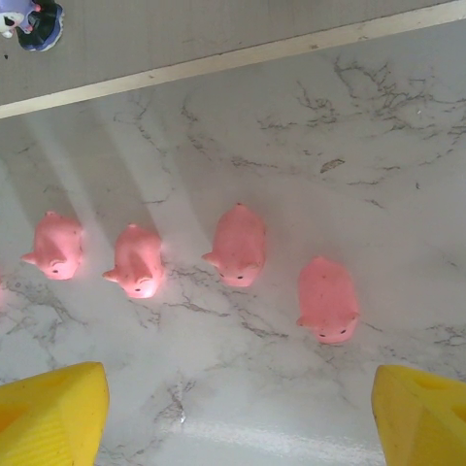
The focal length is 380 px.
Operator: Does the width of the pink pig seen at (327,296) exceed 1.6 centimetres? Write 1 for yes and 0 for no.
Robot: 1
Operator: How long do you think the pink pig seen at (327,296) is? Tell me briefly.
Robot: 4.5 centimetres.
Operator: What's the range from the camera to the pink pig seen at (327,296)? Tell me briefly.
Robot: It's about 20.1 centimetres away.
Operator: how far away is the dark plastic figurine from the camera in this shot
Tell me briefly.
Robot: It's roughly 20.1 centimetres from the lens.
